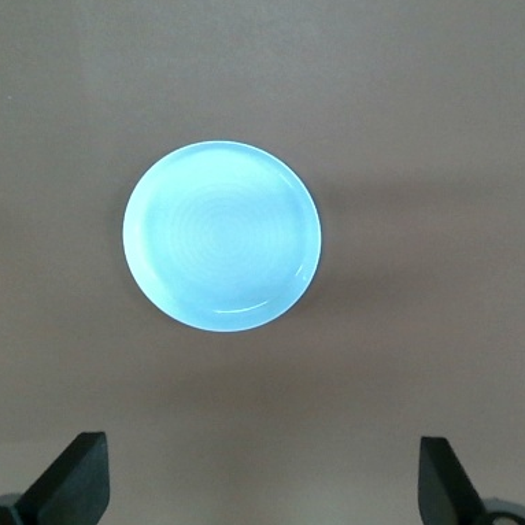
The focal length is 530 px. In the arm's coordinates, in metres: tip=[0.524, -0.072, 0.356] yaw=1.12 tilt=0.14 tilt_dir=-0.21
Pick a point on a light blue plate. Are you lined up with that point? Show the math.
Light blue plate: at (222, 229)
Spot straight below the gripper: (275, 226)
Error right in the image ≈ -0.051 m
Error up in the image ≈ -0.003 m
Image right, in the arm's axes = (cos(yaw), sin(yaw)) = (cos(1.12), sin(1.12)) = (0.436, 0.900)
Image up, in the arm's axes = (-sin(yaw), cos(yaw)) = (-0.900, 0.436)
Move = error right · image right + error up · image up = -0.051 · (0.436, 0.900) + (-0.003) · (-0.900, 0.436) = (-0.020, -0.047) m
Goal = tip + move = (0.524, -0.072) + (-0.020, -0.047) = (0.504, -0.119) m
Distance to move = √((-0.020)² + (-0.047)²) = 0.051 m
Lined up (within 0.02 m)? 0.051 ≥ 0.02, so no
